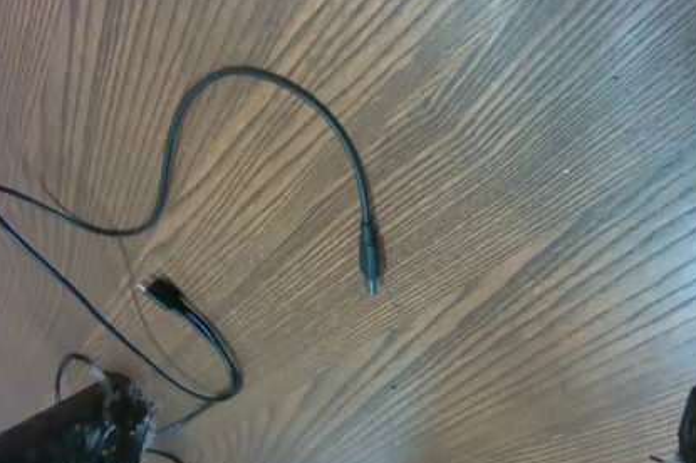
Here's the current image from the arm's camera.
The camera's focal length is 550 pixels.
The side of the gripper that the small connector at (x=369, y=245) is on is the left.
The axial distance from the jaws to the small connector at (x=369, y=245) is 0.21 metres.
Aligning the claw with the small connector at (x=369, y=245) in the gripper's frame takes 0.03 metres to the left and 0.08 metres down.
